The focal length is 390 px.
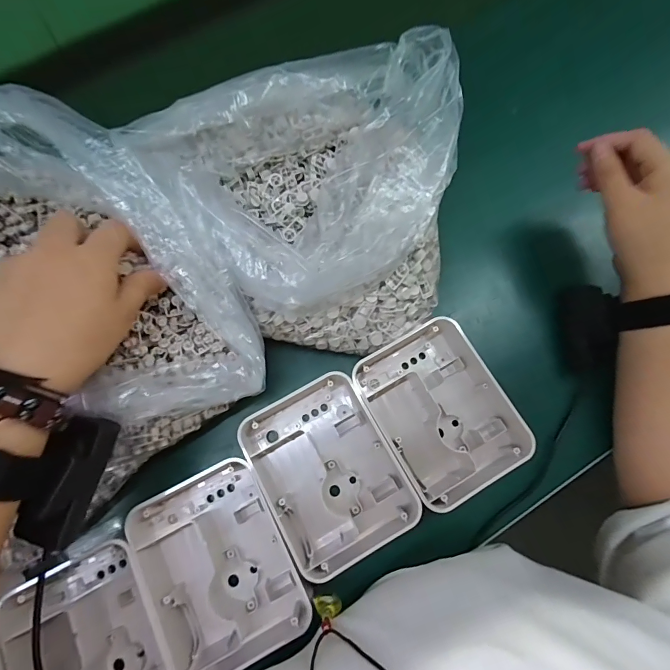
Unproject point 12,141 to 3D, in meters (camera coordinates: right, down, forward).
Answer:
(-0.189, -0.114, 0.229)

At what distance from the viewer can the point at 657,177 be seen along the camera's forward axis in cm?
28.3

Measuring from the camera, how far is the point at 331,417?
1.102 feet

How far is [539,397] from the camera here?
35.2cm

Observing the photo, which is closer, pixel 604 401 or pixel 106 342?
pixel 106 342

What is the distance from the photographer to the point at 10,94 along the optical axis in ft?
0.768

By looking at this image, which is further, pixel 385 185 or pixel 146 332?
pixel 385 185

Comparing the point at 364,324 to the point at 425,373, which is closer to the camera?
the point at 364,324

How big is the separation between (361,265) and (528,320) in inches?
6.85

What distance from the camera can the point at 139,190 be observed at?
25.1 centimetres

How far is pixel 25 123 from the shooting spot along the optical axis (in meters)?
0.233

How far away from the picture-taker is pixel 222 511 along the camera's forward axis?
316 mm

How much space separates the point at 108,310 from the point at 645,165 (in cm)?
38.2

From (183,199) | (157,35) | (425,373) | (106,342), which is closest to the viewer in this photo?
(106,342)

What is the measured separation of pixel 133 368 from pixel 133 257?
0.257ft

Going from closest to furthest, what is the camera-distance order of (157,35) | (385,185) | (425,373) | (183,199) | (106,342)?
(106,342) < (183,199) < (385,185) < (425,373) < (157,35)

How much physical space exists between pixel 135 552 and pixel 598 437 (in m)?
0.377

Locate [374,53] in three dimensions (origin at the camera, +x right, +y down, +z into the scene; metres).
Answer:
(0.034, -0.239, 0.331)

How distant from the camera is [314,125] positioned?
34.5cm

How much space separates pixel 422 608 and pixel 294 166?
1.128ft

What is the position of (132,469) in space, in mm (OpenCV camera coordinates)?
(-155, 103, 299)

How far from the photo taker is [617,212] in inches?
11.95

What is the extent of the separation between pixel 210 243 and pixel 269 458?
17.7 cm
